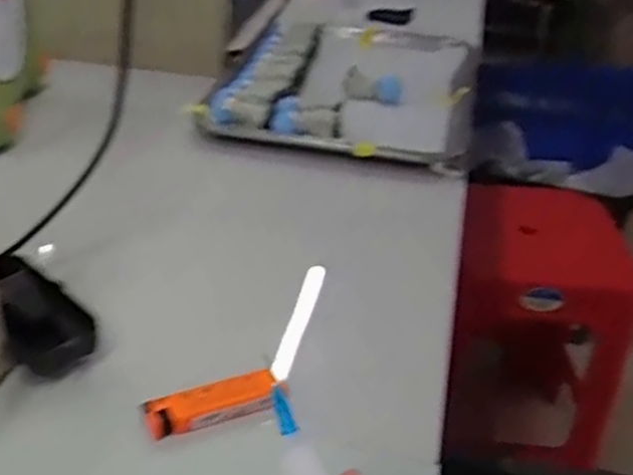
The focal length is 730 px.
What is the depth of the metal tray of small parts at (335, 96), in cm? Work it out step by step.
Edges: (196, 107), (468, 146)
True span ≈ 29.3 cm
Apparent span = √((468 - 196)² + (146 - 107)²) = 275 px
Distance = focal length × true span / apparent span = 730 × 29.3 / 275 = 77.8 cm
